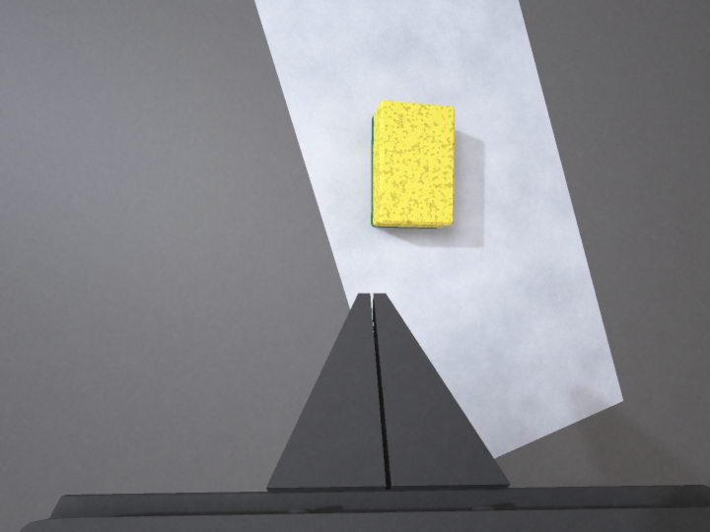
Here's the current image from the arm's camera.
point (172, 251) depth = 24.1 centimetres
point (467, 272) depth from viewpoint = 28.0 centimetres
real distance the sponge at pixel (412, 166) to point (360, 371) = 18.3 centimetres
depth at the sponge at pixel (412, 166) = 24.0 centimetres
